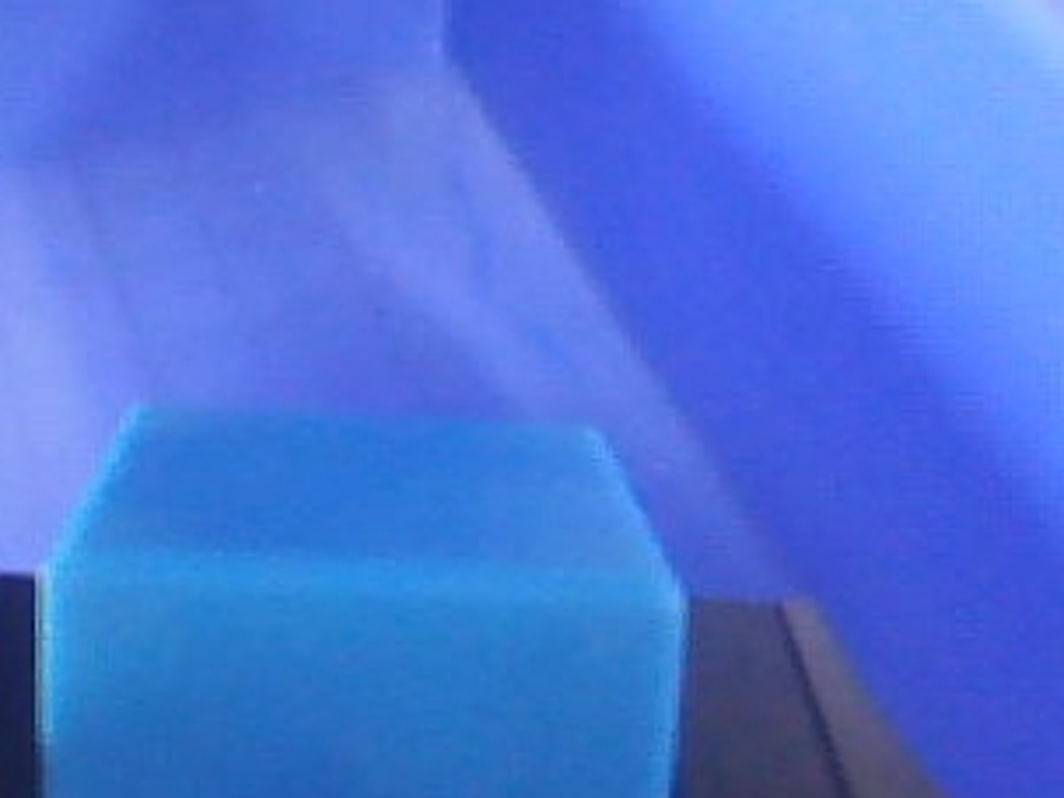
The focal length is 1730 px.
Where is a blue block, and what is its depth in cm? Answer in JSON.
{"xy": [365, 659], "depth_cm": 9.0}
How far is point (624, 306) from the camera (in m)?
0.429
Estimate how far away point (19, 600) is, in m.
0.103
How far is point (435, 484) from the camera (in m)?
0.102
